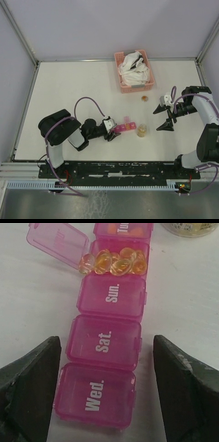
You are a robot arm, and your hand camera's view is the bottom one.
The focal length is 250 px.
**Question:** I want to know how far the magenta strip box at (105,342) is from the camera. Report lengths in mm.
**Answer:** About 135 millimetres.

